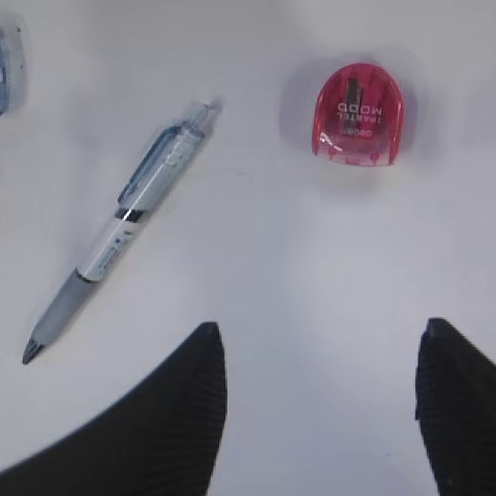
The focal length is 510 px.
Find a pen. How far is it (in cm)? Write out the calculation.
Location: (172, 152)
Edges: (23, 352), (207, 105)
Size in pixels = sqrt((207 - 23)**2 + (352 - 105)**2) = 308 px
Real size ~ 14.5 cm
Depth = focal length * real size / size in pixels = 510 * 14.5 / 308 = 24.0 cm
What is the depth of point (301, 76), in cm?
22.1
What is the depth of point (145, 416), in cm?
7.8
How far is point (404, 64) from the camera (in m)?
0.218
